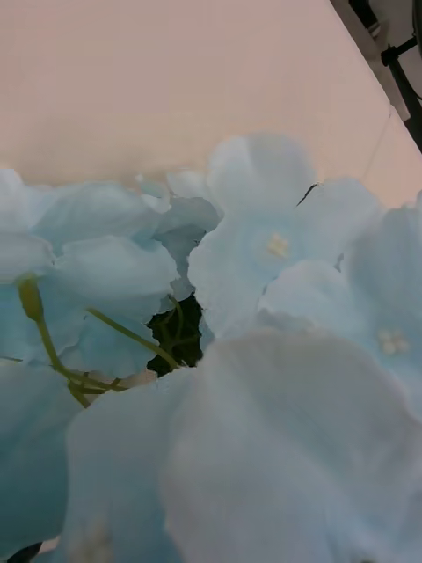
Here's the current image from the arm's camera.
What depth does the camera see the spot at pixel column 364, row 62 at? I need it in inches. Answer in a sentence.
The spot at pixel column 364, row 62 appears at a camera distance of 9.0 inches.

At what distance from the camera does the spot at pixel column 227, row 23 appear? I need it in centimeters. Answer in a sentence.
From the viewpoint of this photo, the spot at pixel column 227, row 23 is 16.5 centimeters away.

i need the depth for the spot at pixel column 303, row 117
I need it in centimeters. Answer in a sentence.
From the viewpoint of this photo, the spot at pixel column 303, row 117 is 19.3 centimeters away.

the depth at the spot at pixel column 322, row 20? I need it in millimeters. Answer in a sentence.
Seen from the camera, the spot at pixel column 322, row 20 lies at a depth of 204 millimeters.

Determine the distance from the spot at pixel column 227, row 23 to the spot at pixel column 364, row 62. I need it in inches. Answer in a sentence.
Taking depth into account, the spot at pixel column 227, row 23 and the spot at pixel column 364, row 62 are 4.6 inches apart.

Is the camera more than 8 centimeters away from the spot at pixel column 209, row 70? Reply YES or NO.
YES

